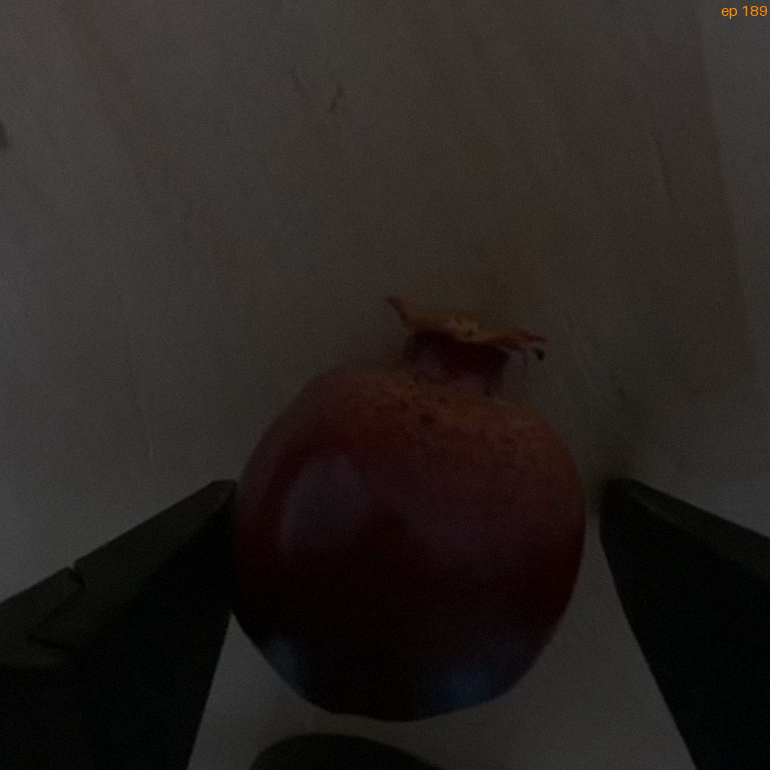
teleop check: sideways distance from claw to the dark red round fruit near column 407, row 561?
4 mm to the left
